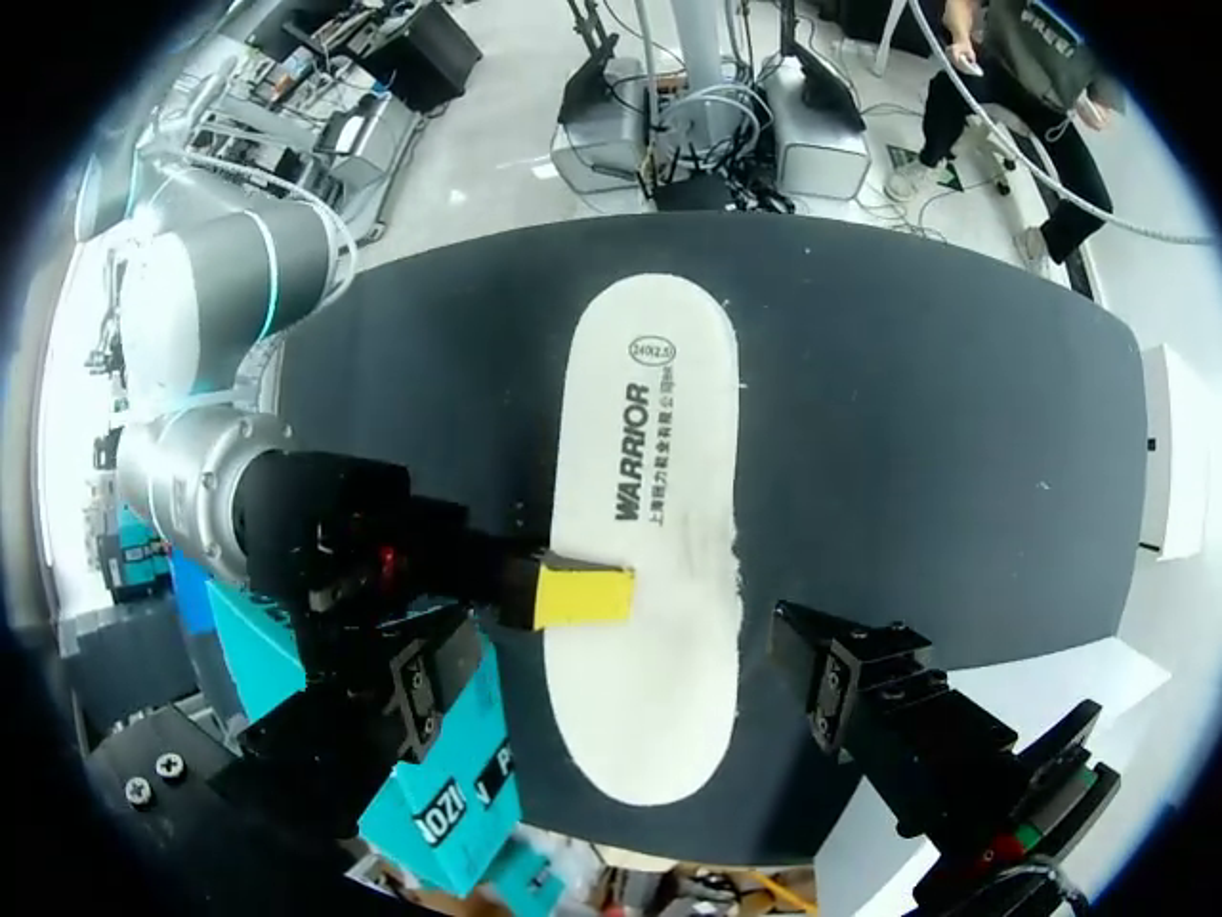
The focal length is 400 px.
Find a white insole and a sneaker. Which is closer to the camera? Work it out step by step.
White insole: pixel (642, 688), depth ~ 15.4 cm
Sneaker: pixel (898, 190), depth ~ 78.4 cm
Compare the depths: 15.4 < 78.4
Closer to the camera: white insole
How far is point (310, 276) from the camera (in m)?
0.192
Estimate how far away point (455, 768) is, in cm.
25.7
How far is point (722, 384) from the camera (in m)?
0.144
